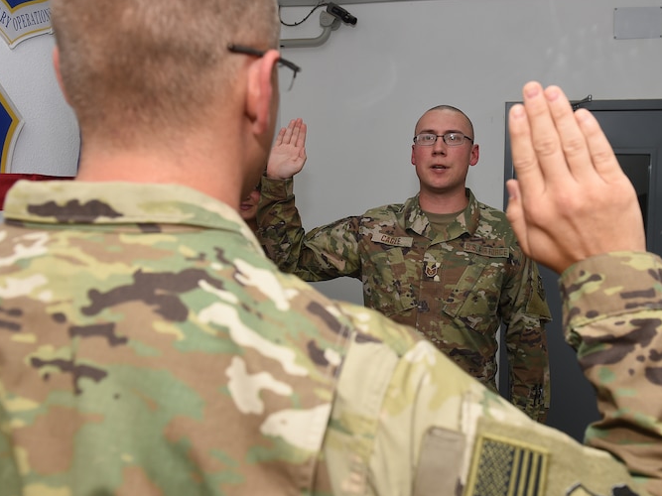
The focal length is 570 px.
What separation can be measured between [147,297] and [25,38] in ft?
5.50

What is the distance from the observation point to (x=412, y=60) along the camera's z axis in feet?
10.2

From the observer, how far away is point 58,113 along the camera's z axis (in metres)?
1.97

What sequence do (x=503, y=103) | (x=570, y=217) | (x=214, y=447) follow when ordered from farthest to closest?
(x=503, y=103) → (x=570, y=217) → (x=214, y=447)

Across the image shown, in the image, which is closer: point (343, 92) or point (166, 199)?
point (166, 199)

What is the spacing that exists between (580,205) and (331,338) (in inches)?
11.9

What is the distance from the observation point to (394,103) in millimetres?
3150

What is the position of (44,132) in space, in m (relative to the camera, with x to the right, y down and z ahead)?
(-0.94, -0.38, 1.90)

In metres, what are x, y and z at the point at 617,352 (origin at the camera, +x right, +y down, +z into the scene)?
(0.29, 0.11, 0.56)

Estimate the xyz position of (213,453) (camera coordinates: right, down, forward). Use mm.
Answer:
(-100, 176, 487)

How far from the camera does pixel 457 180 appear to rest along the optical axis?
223cm

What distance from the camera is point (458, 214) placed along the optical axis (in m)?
2.25

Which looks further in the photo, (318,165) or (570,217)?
(318,165)

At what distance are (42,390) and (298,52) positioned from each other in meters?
3.05

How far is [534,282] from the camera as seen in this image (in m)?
2.14

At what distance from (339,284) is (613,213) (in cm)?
274

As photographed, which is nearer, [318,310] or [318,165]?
[318,310]

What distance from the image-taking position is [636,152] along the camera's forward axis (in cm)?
293

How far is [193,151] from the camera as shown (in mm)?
594

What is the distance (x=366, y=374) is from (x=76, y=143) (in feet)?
6.17

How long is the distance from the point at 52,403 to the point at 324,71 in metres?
2.98

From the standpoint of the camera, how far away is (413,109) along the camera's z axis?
312cm

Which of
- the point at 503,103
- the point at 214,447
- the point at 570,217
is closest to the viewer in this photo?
the point at 214,447
